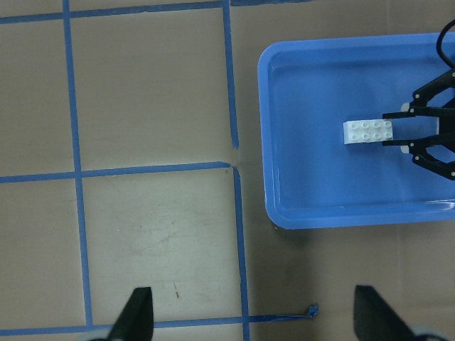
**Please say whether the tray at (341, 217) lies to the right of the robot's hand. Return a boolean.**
true

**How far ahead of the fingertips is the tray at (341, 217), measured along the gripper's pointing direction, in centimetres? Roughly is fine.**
approx. 31 centimetres

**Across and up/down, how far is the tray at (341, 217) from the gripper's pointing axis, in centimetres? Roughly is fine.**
right 15 centimetres, down 4 centimetres

